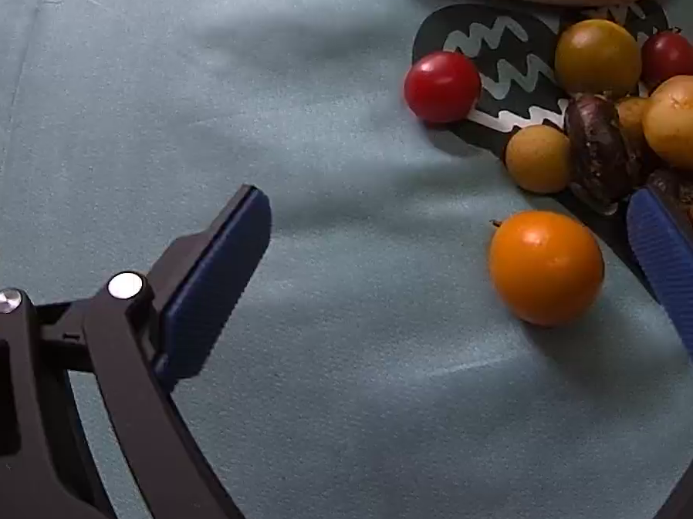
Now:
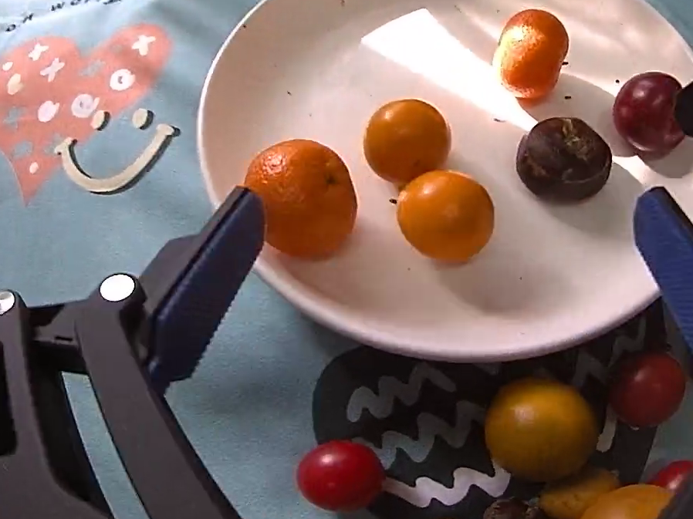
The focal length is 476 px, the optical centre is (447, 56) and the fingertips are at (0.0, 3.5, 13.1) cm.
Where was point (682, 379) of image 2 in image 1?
[692, 49]
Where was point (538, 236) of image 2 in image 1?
out of view
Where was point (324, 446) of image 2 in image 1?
[433, 54]
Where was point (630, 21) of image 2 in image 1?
out of view
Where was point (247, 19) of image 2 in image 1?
out of view
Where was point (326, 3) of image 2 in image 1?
out of view
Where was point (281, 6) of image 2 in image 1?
out of view
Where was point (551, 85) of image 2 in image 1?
out of view
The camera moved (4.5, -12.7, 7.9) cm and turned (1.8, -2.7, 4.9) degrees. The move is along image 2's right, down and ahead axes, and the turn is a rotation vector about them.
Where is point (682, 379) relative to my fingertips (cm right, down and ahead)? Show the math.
In image 1: (692, 49)
Lens distortion: too large to triangulate
Depth by eye ≈ 13.1 cm
Right of the camera ≈ 8.8 cm
Down from the camera ≈ 12.1 cm
From the fingertips = (right, down, depth) - fingertips = (8.8, 12.1, 13.1) - (0.0, 3.5, 13.1) = (8.8, 8.6, 0.0) cm
Between the fingers? no
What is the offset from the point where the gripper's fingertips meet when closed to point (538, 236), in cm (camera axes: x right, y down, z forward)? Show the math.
In image 1: out of view, so can't triangulate
Depth by eye ≈ 19.1 cm
Right of the camera ≈ 3.9 cm
Down from the camera ≈ 7.7 cm
From the fingertips = (right, down, depth) - fingertips = (3.9, 7.7, 19.1) - (0.0, 3.5, 13.1) = (3.9, 4.2, 6.0) cm
Between the fingers? no
